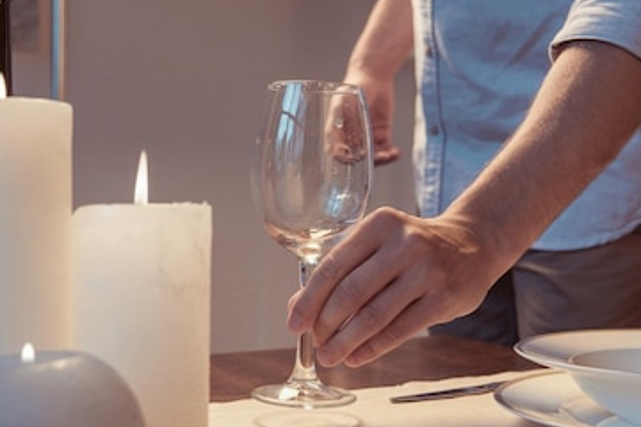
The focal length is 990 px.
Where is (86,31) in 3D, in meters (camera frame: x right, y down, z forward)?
(-0.53, -0.42, 2.23)

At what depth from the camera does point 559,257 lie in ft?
4.58

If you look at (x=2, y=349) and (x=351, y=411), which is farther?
(x=351, y=411)

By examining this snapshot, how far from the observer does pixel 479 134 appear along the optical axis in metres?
1.50

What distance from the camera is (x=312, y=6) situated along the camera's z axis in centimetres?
257

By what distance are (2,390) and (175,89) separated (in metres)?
2.04

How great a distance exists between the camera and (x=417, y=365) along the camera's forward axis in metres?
0.96

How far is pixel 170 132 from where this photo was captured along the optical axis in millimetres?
2371

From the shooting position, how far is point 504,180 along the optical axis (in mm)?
825

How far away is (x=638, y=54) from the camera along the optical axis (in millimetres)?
916

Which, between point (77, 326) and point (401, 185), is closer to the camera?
point (77, 326)

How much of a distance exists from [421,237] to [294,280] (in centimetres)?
186

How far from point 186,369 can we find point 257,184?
0.30 meters

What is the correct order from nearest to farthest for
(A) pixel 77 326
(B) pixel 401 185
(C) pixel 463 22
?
(A) pixel 77 326, (C) pixel 463 22, (B) pixel 401 185

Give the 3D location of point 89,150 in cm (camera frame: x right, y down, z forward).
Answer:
(-53, -15, 226)

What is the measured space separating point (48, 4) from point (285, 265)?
2.86 ft

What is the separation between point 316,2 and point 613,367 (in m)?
1.98

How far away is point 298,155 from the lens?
2.43 ft

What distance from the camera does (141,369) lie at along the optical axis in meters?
0.47

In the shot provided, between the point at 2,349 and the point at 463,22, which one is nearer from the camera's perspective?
the point at 2,349

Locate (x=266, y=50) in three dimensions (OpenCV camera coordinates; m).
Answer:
(-0.14, -0.41, 2.51)

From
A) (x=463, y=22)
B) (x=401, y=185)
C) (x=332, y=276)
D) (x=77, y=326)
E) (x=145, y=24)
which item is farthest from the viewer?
(x=401, y=185)

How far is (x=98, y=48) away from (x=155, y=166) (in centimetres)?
31
